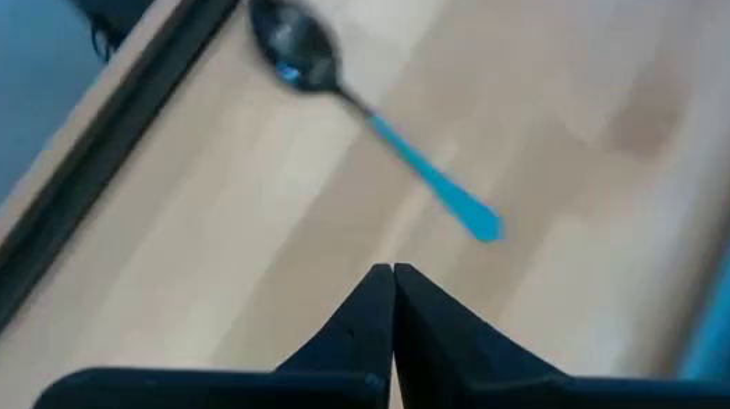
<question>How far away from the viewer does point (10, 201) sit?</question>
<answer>About 22.7 centimetres</answer>
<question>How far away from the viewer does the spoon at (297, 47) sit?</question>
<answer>About 26.0 centimetres</answer>
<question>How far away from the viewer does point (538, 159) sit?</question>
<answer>About 30.7 centimetres</answer>
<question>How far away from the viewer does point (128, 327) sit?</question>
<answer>About 24.5 centimetres</answer>
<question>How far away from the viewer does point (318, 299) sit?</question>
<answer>About 27.0 centimetres</answer>
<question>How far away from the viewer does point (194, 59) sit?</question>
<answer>About 25.6 centimetres</answer>
